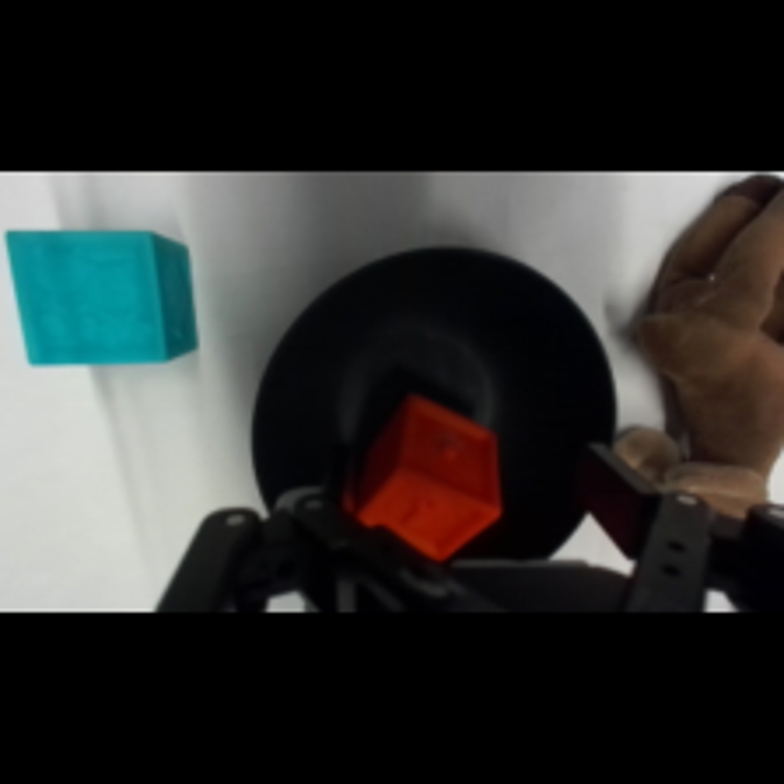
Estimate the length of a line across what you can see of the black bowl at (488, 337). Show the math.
Real size ≈ 17.0 cm
Edge pixels: (277, 353), (609, 439)
Apparent size = √((609 − 277)² + (439 − 353)²) = 343 px
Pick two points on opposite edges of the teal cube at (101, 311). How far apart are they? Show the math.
Real size ≈ 5.7 cm
Edge pixels: (101, 232), (101, 362)
Apparent size = 362 − 232 = 130 px
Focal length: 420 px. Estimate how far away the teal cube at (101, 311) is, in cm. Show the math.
Distance = focal length × real size / apparent size = 420 × 5.7 / 130 = 18.4 cm
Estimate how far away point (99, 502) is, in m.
0.248
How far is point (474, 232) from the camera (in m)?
0.247
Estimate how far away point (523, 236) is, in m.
0.251
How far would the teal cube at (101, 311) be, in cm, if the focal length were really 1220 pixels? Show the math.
Distance = focal length × real size / apparent size = 1220 × 5.7 / 130 = 53.5 cm
